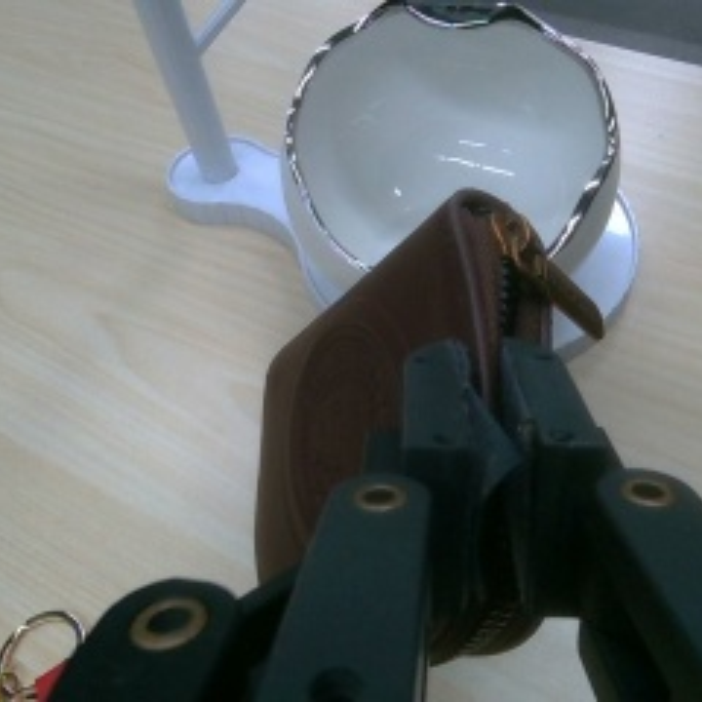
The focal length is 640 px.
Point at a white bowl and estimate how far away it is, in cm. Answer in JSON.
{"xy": [448, 100], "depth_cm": 26.8}
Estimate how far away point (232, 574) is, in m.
0.235
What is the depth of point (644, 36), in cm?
163.9
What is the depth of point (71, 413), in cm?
27.9
